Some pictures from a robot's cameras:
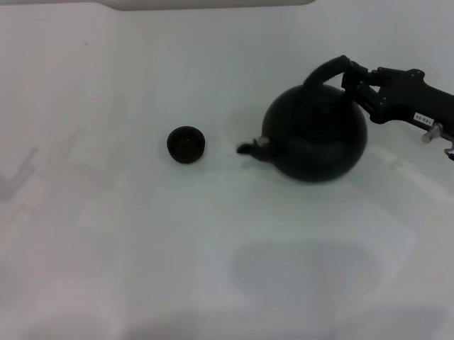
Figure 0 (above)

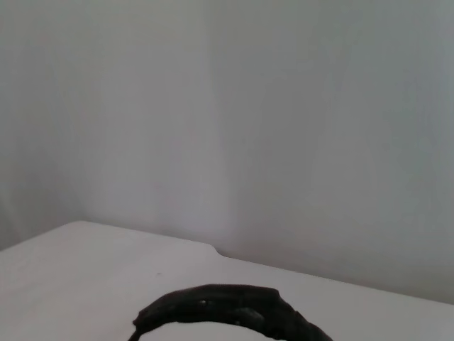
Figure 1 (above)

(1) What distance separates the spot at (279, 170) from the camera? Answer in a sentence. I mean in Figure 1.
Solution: Seen from the camera, the spot at (279, 170) lies at a depth of 0.540 m.
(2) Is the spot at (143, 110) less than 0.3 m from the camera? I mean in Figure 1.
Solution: No.
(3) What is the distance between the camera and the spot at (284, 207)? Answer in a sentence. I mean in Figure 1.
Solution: The spot at (284, 207) is at a depth of 0.552 m.
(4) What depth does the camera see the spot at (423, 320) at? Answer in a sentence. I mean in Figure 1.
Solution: The spot at (423, 320) sits 0.400 m from the camera.
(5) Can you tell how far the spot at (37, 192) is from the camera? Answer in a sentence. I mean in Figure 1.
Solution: The camera's distance to the spot at (37, 192) comes out to 0.990 m.
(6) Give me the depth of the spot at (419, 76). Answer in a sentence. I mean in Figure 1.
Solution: Seen from the camera, the spot at (419, 76) lies at a depth of 0.403 m.
